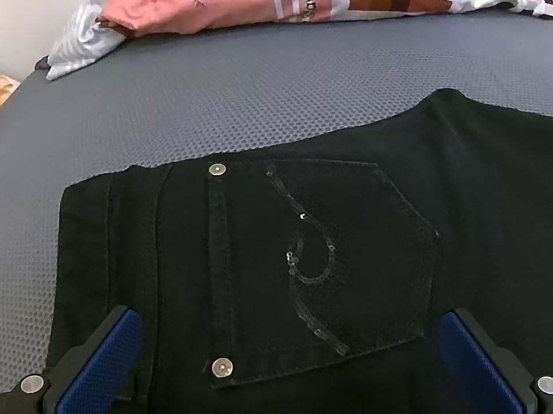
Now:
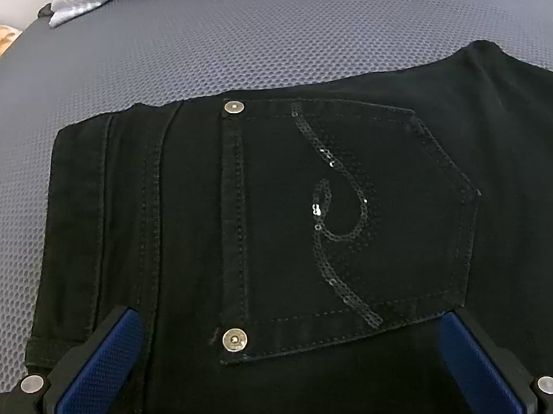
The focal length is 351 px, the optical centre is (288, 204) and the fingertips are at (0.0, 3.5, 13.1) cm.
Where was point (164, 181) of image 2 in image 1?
[160, 235]
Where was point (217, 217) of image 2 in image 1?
[206, 266]
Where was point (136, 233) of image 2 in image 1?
[138, 280]
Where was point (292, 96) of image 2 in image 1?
[268, 157]
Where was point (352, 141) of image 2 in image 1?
[322, 195]
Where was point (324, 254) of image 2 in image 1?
[298, 295]
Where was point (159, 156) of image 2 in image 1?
[155, 213]
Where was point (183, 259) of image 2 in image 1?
[178, 302]
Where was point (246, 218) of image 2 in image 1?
[231, 266]
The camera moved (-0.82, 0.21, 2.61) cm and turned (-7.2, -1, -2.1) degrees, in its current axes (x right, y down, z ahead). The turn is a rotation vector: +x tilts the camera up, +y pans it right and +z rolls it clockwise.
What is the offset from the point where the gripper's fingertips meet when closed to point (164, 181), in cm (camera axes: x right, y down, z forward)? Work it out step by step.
Match in image 1: (160, 235)
Lens distortion: small
With the camera's turn undone = (160, 235) rotated by (7.2, 1, 2.1) degrees = (167, 186)
Parallax in y = 186 − 181 = 5 px, too small to triangulate
Estimated depth ≈ 15.2 cm
Right of the camera ≈ -5.7 cm
Down from the camera ≈ -1.1 cm
Offset = (right, down, depth) − fingertips = (-5.7, -1.1, 15.2) − (0.0, 3.5, 13.1) = (-5.7, -4.6, 2.1) cm
If I closed now, would that point be between the fingertips? no
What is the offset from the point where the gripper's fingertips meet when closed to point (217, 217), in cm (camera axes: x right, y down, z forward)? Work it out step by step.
Match in image 1: (206, 266)
Lens distortion: small
With the camera's turn undone = (206, 266) rotated by (7.2, 1, 2.1) degrees = (212, 218)
Parallax in x = 212 − 217 = -5 px, too small to triangulate
Estimated depth ≈ 14.8 cm
Right of the camera = (x − centre x) × depth / focal length = (217 − 288) × 14.8 / 351 = -3.0 cm
Down from the camera = (y − centre y) × depth / focal length = (217 − 204) × 14.8 / 351 = 0.5 cm
Offset = (right, down, depth) − fingertips = (-3.0, 0.5, 14.8) − (0.0, 3.5, 13.1) = (-3.0, -3.0, 1.7) cm
If I closed now, would that point be between the fingertips? no
